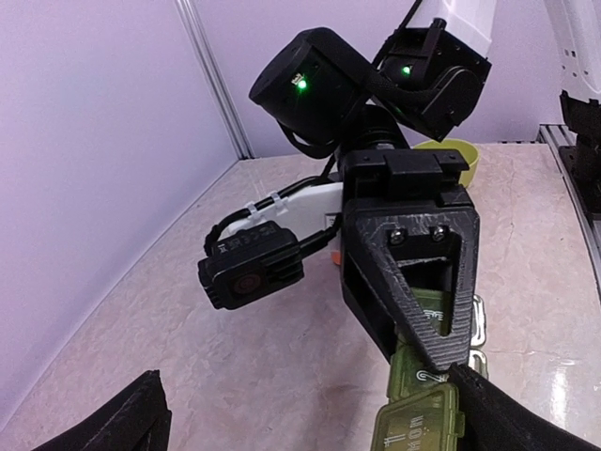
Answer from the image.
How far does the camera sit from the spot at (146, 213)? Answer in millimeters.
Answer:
about 638 millimeters
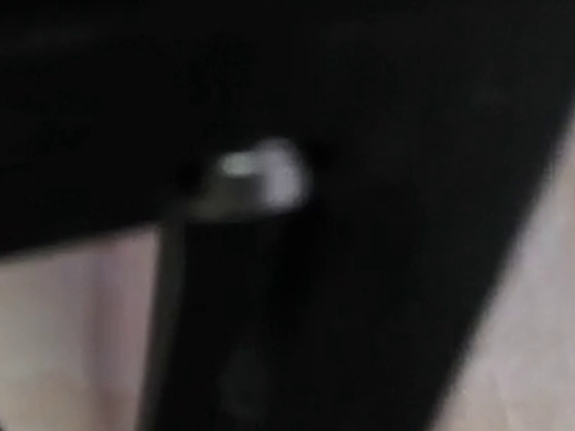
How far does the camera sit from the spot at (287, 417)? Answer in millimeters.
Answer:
about 74 millimeters
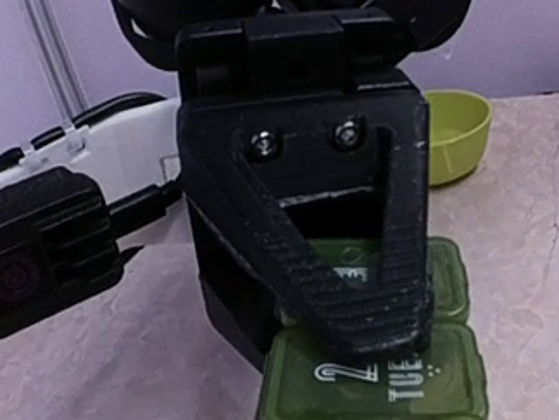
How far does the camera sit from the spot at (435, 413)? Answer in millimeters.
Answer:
about 95 millimeters
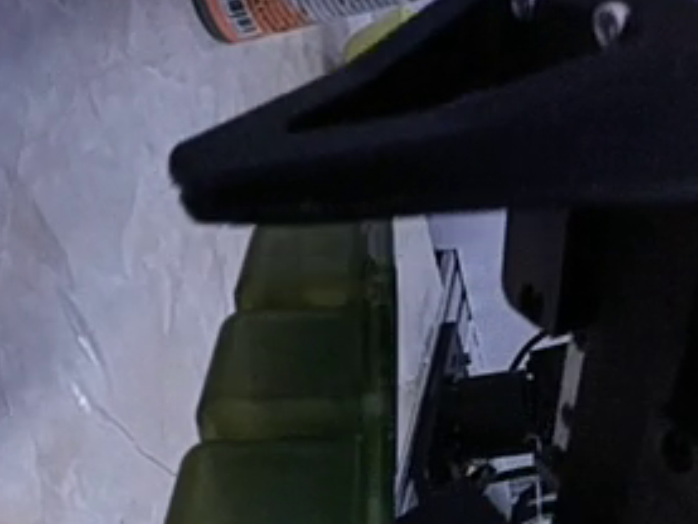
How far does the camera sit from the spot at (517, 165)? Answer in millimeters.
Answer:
about 112 millimeters
